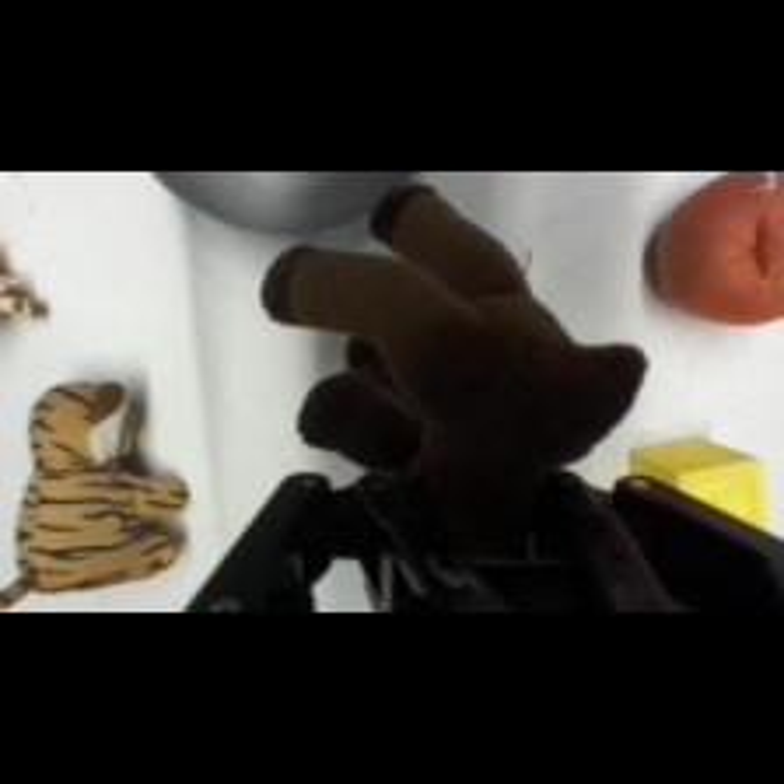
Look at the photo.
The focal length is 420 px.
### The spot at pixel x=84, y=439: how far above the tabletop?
52 millimeters

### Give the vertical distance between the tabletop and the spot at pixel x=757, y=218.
67 millimeters

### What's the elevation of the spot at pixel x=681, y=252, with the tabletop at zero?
39 millimeters

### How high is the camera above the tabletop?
305 millimeters

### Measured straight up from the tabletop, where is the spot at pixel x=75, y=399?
45 millimeters

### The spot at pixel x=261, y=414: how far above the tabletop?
0 millimeters

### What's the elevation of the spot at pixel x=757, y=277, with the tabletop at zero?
66 millimeters

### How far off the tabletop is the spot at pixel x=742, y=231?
64 millimeters

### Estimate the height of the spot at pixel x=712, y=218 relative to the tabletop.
53 millimeters

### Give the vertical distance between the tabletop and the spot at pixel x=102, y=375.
0 millimeters

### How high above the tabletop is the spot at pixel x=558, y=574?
228 millimeters

